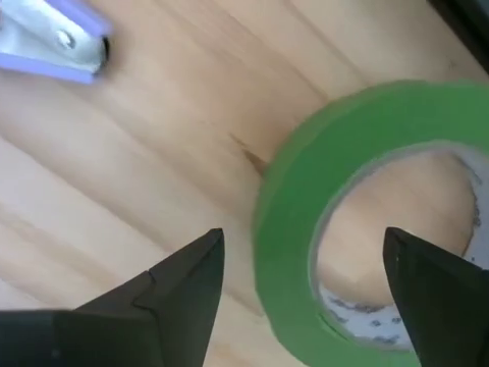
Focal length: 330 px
With the origin at the purple staple remover at (x=47, y=42) and x increasing to the right in the image, is the green tape roll at (x=406, y=117)'s x coordinate positive or negative? Format: JSON
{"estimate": "positive"}

In this frame rotated by 180 degrees, is the purple staple remover at (x=47, y=42) to the right or left of the green tape roll at (x=406, y=117)? Format: JSON
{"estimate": "right"}

If the picture were mirrored top-to-bottom, would the purple staple remover at (x=47, y=42) then sit nearer the top edge than the green tape roll at (x=406, y=117)? Format: JSON
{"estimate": "no"}

